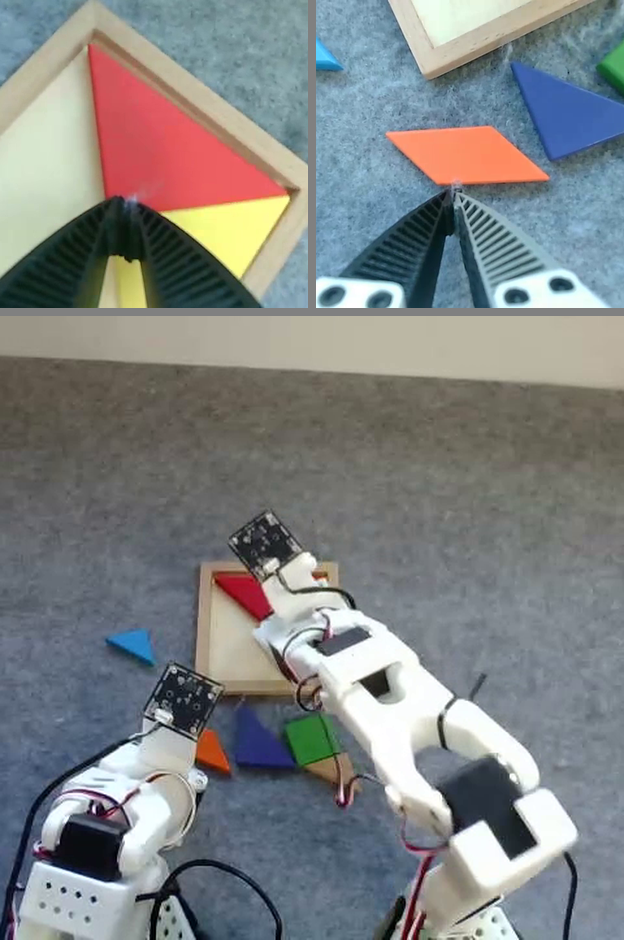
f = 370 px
- the red triangle at x=162, y=147 distance to camera (centimeters): 13.7
- measured depth of the yellow triangle at x=229, y=228 (centimeters): 13.5
- true distance the spot at x=279, y=265 to the spot at x=229, y=160 (centimeters): 4.1
- sensor-to-spot at x=80, y=193 distance (centimeters): 13.7
- viewer distance to the spot at x=35, y=183 (centimeters): 13.5
- measured depth of the spot at x=279, y=265 (centimeters): 13.7
- closer one (the spot at x=27, y=264, the spot at x=111, y=66): spot at x=27, y=264
